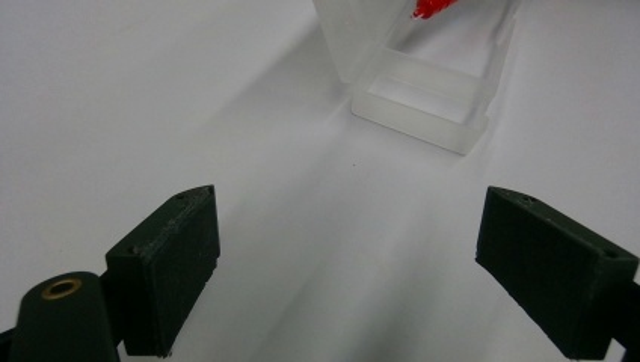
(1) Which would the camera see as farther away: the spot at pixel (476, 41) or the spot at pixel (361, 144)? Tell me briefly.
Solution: The spot at pixel (476, 41) is the more distant one.
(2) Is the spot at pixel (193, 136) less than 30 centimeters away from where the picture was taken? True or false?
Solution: true
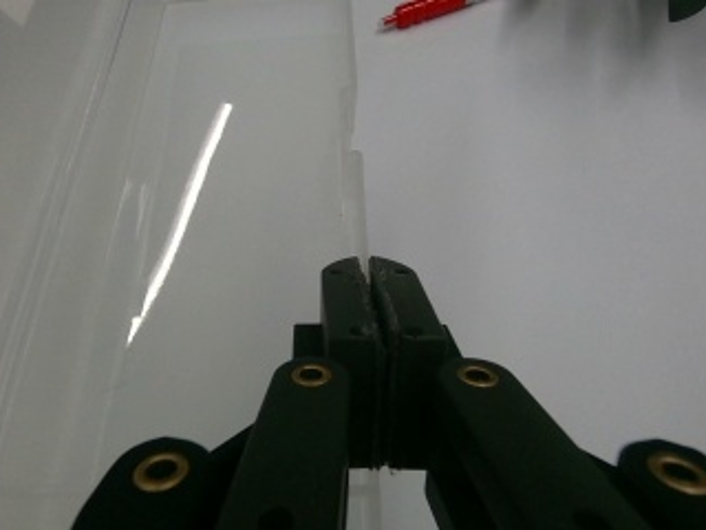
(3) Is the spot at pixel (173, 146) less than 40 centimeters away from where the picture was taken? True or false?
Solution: true
